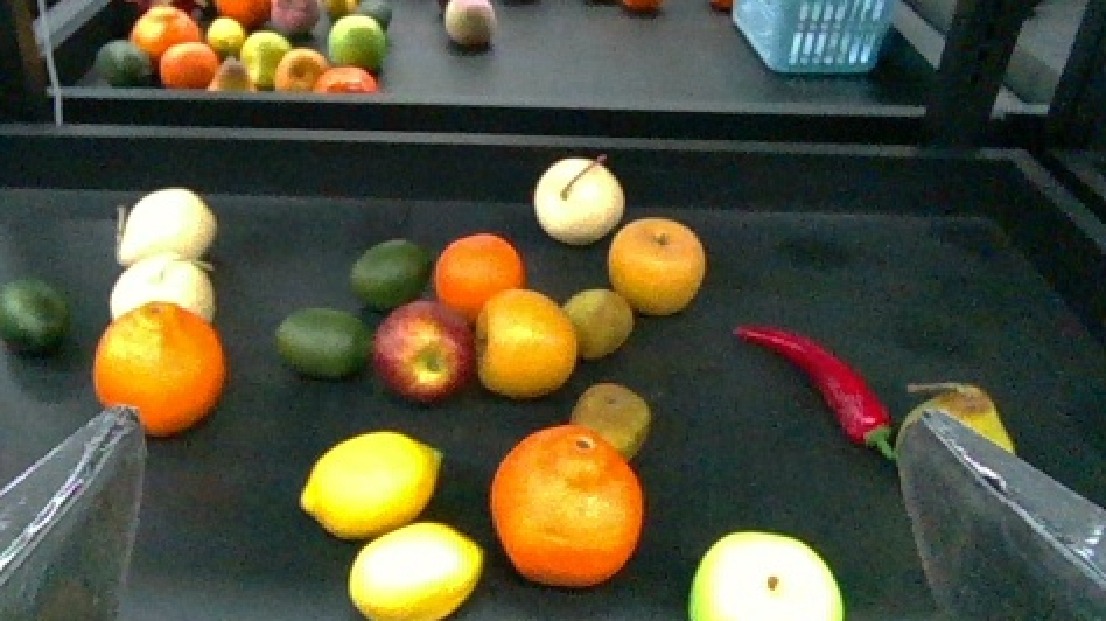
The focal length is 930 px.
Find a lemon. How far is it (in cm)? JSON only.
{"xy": [416, 575], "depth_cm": 56.9}
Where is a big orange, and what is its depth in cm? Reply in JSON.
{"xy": [565, 493], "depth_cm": 57.5}
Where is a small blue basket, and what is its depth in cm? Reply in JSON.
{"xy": [815, 15], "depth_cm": 153.6}
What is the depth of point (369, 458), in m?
0.625
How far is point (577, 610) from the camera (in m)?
0.588
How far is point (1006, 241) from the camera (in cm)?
98.7
